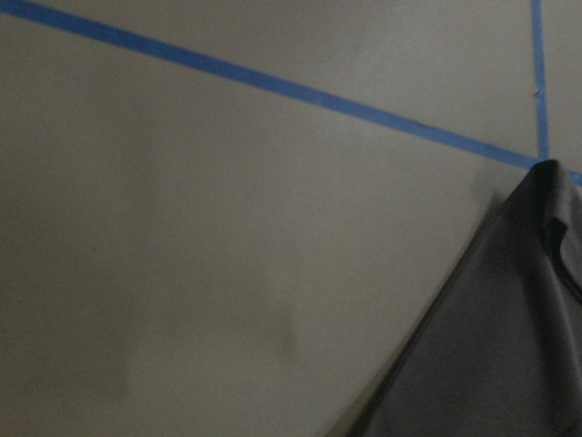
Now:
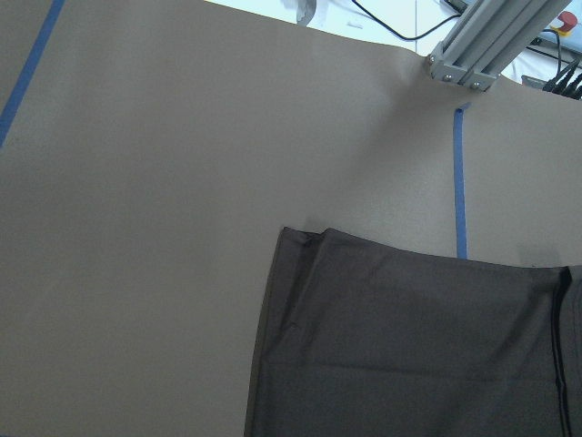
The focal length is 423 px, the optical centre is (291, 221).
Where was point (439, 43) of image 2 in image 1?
out of view
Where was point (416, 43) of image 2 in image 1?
out of view
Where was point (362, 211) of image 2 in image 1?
out of view
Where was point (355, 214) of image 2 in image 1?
out of view
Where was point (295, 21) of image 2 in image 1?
out of view
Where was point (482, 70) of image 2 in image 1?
out of view
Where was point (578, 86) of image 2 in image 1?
out of view
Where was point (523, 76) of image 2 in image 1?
out of view
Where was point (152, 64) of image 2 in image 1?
out of view
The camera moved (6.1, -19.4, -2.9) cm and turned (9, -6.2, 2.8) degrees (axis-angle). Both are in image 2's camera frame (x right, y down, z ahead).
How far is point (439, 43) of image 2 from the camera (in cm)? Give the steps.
In image 1: out of view, so can't triangulate
Estimated depth ≈ 43.5 cm
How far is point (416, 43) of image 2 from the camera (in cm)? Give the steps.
In image 1: out of view, so can't triangulate
Estimated depth ≈ 61.6 cm
